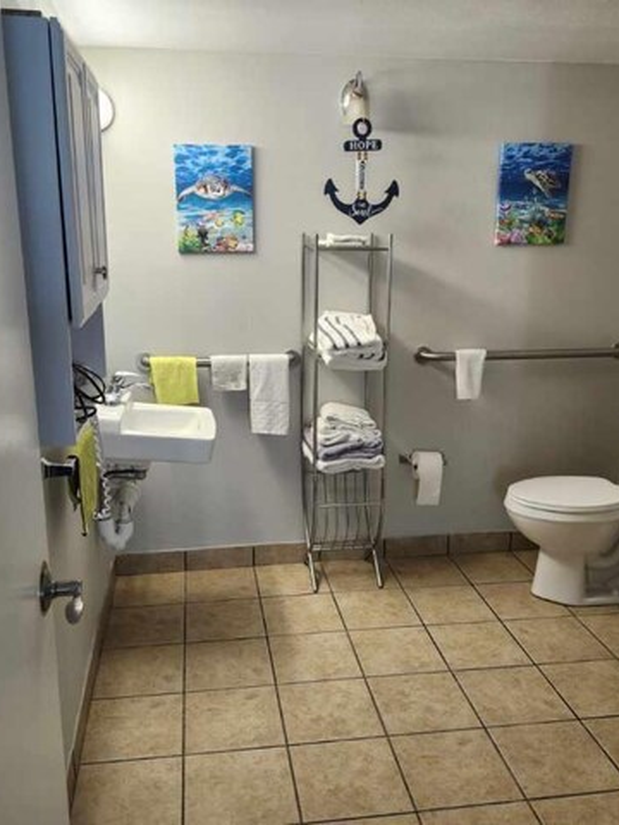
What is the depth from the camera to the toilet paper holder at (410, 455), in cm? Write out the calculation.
Edges: (398, 458), (447, 458)
Actual size across the view ≈ 21.3 cm
Size in the image = 447 - 398 = 49 px
Focal length ≈ 760 px
Depth = focal length · actual size / size in the image = 760 · 21.3 / 49 = 330.4 cm
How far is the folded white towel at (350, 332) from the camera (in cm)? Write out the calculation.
Edges: (317, 335), (382, 337)
Actual size across the view ≈ 24.7 cm
Size in the image = √((382 - 317)² + (337 - 335)²) = 65 px
Depth = focal length · actual size / size in the image = 760 · 24.7 / 65 = 288.8 cm
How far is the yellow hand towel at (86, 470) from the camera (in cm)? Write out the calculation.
Edges: (92, 419), (85, 534)
Actual size across the view ≈ 27.6 cm
Size in the image = √((92 - 85)² + (534 - 419)²) = 115 px
Depth = focal length · actual size / size in the image = 760 · 27.6 / 115 = 182.4 cm
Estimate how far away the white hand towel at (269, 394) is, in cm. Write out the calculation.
Edges: (268, 353), (270, 435)
Actual size across the view ≈ 32.4 cm
Size in the image = √((270 - 268)² + (435 - 353)²) = 82 px
Depth = focal length · actual size / size in the image = 760 · 32.4 / 82 = 300.3 cm
